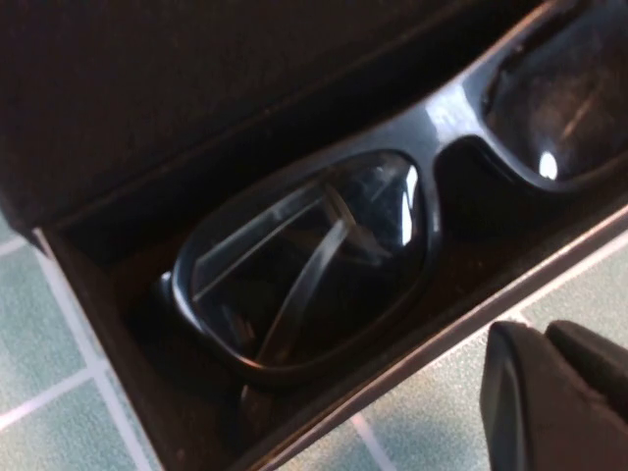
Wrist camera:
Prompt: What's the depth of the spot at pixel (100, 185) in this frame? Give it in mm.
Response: Roughly 127 millimeters

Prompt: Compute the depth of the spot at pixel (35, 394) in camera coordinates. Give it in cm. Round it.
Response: Roughly 15 centimeters

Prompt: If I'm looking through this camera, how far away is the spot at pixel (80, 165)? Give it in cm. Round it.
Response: Roughly 13 centimeters

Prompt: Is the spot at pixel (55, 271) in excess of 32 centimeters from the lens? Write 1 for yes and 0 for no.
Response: 0

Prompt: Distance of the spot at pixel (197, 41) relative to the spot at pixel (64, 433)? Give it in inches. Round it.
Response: Roughly 4 inches

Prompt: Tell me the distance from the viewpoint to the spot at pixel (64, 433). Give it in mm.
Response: Roughly 149 millimeters

